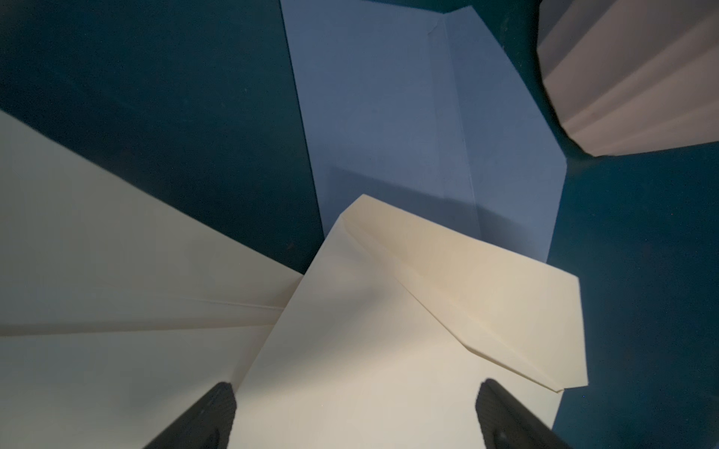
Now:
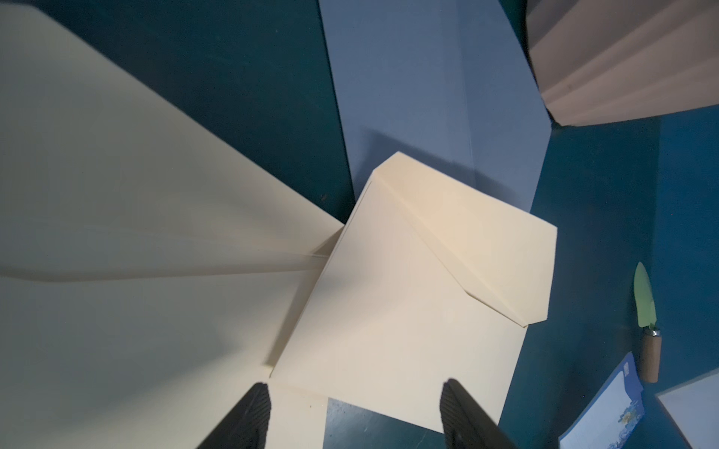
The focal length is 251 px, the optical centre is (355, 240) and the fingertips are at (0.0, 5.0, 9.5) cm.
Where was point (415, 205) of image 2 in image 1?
[393, 249]
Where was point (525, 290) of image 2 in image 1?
[553, 350]
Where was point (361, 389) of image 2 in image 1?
out of view
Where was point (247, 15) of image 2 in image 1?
[216, 78]
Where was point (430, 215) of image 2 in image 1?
[412, 261]
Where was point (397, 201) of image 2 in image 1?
[371, 246]
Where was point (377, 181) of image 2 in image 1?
[343, 226]
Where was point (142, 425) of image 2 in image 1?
out of view
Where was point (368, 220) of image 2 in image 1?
[331, 269]
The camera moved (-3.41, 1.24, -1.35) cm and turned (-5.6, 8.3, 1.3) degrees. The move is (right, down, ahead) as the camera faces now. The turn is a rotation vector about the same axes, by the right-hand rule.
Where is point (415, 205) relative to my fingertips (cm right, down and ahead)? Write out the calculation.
Same point in image 1: (393, 249)
Lens distortion: small
Without the rotation = (393, 249) rotated by (5.6, -8.3, -1.3) degrees = (356, 224)
Parallax in x = 356 − 415 = -59 px
Pixels from centre = 356 − 355 = 1 px
Depth = (focal length × move right − pixels from centre × move ahead) / parallax = (251 × (-3.41) − 1 × (-1.35)) / (-59) = (-855.91 − (-1.35)) / (-59) = -854.56 / (-59) = 14.5 cm
Right of the camera = (x − centre x) × depth / focal length = (415 − 355) × 14.5 / 251 = 3.5 cm
Down from the camera = (y − centre y) × depth / focal length = (205 − 240) × 14.5 / 251 = -2.0 cm
From the fingertips = (right, down, depth) − fingertips = (3.5, -2.0, 14.5) − (0.0, 5.0, 9.5) = (3.5, -7.0, 5.0) cm
Would closing now pinch that exact spot? no
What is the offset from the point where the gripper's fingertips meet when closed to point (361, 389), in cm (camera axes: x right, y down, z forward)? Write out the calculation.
Same point in image 1: out of view, so can't triangulate
Estimated depth ≈ 14.6 cm
Right of the camera ≈ 0.4 cm
Down from the camera ≈ 8.1 cm
From the fingertips = (right, down, depth) − fingertips = (0.4, 8.1, 14.6) − (0.0, 5.0, 9.5) = (0.4, 3.1, 5.1) cm
Would closing now pinch that exact spot? no
